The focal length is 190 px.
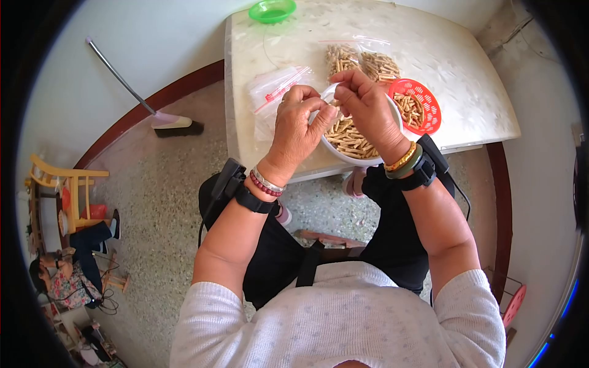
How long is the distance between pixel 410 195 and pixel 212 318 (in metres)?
0.330

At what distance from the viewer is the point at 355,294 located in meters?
0.237

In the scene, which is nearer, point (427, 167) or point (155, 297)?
point (427, 167)

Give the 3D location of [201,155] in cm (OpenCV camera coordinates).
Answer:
(-52.5, -17.4, 88.1)

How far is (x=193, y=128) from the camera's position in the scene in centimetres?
86.6

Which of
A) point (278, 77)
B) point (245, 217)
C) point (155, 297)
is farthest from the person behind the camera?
point (155, 297)

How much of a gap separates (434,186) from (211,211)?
0.358 m

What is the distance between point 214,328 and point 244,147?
38.0 cm

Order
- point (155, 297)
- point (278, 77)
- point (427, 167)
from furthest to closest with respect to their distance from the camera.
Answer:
1. point (155, 297)
2. point (278, 77)
3. point (427, 167)

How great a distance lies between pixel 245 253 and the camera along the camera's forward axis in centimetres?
30.3

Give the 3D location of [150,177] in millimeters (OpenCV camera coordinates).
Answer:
(-929, -72, 878)

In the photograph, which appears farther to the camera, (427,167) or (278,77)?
(278,77)

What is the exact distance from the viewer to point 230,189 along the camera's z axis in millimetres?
283

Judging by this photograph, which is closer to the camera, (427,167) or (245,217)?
(427,167)

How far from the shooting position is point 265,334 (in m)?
0.171

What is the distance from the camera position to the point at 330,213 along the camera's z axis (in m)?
0.854

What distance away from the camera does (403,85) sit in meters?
0.401

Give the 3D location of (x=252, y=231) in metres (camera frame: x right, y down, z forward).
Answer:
(-0.080, 0.069, 0.299)

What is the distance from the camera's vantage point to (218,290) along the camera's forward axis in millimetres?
224

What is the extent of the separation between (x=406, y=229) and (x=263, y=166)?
298 millimetres

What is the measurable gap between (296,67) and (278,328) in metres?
0.547

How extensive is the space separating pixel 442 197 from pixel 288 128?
0.241 metres

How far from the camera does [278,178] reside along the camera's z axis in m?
0.275
